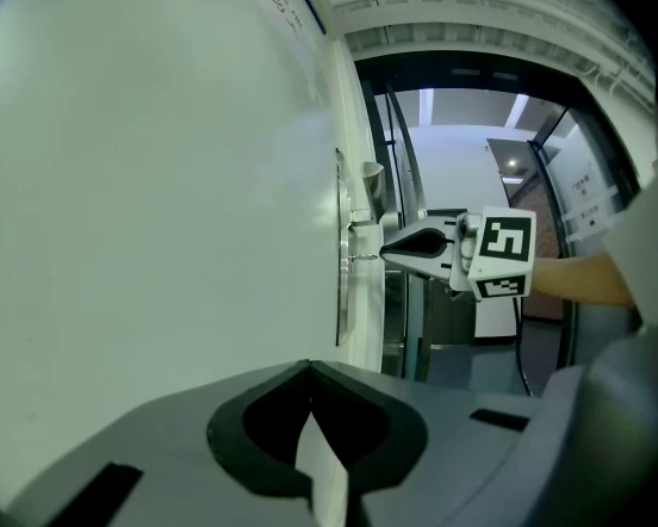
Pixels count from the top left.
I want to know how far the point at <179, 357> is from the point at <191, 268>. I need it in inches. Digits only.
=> 1.5
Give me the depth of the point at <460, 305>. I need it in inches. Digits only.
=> 108.4
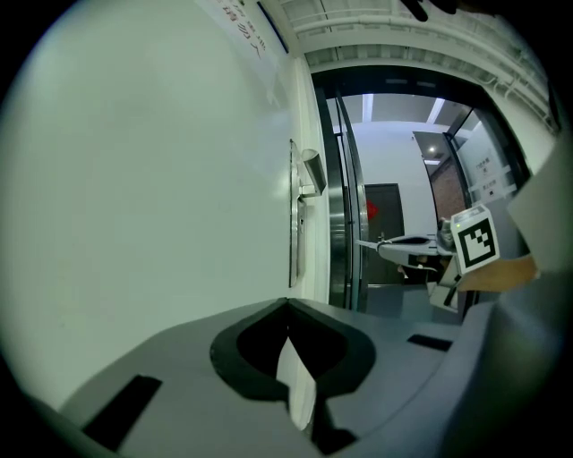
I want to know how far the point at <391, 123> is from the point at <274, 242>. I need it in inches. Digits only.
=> 204.5
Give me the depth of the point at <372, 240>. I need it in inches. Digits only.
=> 109.7
